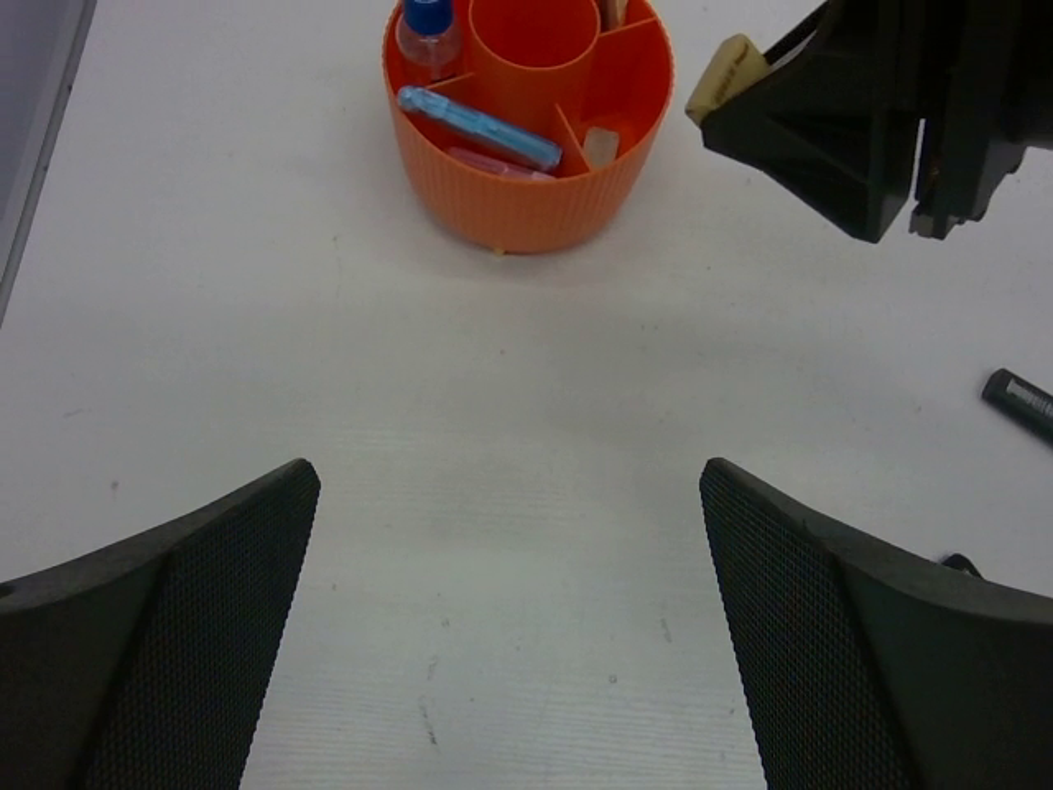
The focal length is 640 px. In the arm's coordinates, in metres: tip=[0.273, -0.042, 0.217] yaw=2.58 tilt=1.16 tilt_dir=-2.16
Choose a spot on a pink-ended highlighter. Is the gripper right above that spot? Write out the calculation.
Pink-ended highlighter: pixel (484, 163)
Where the gripper would land: (490, 567)
Error right in the image ~ -0.008 m
Error up in the image ~ 0.195 m
Image right, in the arm's axes = (cos(yaw), sin(yaw)) = (cos(2.58), sin(2.58)) = (-0.846, 0.533)
Image up, in the arm's axes = (-sin(yaw), cos(yaw)) = (-0.533, -0.846)
Move = error right * image right + error up * image up = -0.008 * (-0.846, 0.533) + 0.195 * (-0.533, -0.846) = (-0.097, -0.169) m
New position = tip + move = (0.273, -0.042) + (-0.097, -0.169) = (0.176, -0.211) m
Length of the move = sqrt((-0.097)**2 + (-0.169)**2) = 0.195 m
Lined up (within 0.02 m)? 0.195 >= 0.02, so no
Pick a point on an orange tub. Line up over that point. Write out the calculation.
Orange tub: pixel (561, 78)
Where the gripper would land: (490, 567)
Error right in the image ~ 0.028 m
Error up in the image ~ 0.215 m
Image right, in the arm's axes = (cos(yaw), sin(yaw)) = (cos(2.58), sin(2.58)) = (-0.846, 0.533)
Image up, in the arm's axes = (-sin(yaw), cos(yaw)) = (-0.533, -0.846)
Move = error right * image right + error up * image up = 0.028 * (-0.846, 0.533) + 0.215 * (-0.533, -0.846) = (-0.138, -0.167) m
New position = tip + move = (0.273, -0.042) + (-0.138, -0.167) = (0.135, -0.209) m
Length of the move = sqrt((-0.138)**2 + (-0.167)**2) = 0.217 m
Lined up before moving (within 0.02 m)? 0.217 >= 0.02, so no
